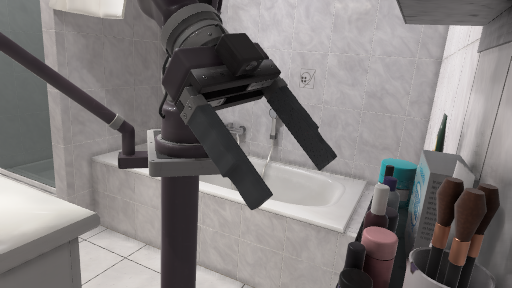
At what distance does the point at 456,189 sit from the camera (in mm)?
250

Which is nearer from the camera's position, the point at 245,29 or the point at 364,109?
the point at 364,109

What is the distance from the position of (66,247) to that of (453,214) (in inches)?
23.19

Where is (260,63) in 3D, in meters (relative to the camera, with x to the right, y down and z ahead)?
(0.004, -0.078, 0.317)

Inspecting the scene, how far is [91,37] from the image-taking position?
197.5 cm

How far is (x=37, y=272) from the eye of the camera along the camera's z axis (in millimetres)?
530

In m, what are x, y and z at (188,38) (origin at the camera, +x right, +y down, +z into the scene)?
(-0.066, -0.103, 0.319)

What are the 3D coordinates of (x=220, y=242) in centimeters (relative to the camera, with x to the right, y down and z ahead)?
(-19.3, 53.4, 177.9)

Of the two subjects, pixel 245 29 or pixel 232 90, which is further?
pixel 245 29

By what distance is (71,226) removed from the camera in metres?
0.558

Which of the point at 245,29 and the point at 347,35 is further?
the point at 245,29

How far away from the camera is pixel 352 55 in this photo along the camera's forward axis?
6.445 feet

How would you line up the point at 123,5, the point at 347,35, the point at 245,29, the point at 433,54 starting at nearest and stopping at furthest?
the point at 123,5 < the point at 433,54 < the point at 347,35 < the point at 245,29

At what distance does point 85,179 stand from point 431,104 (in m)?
2.145

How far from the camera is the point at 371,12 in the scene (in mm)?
1874

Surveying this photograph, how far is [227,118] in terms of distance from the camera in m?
2.443

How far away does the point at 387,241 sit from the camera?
35.7 cm

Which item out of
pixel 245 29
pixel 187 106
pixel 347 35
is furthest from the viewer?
pixel 245 29

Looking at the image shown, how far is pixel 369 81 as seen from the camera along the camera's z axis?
1.950 meters

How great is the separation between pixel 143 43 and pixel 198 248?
1477mm

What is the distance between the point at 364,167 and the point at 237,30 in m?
1.253

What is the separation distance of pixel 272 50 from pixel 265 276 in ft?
4.582

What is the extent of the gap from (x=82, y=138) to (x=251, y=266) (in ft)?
4.252
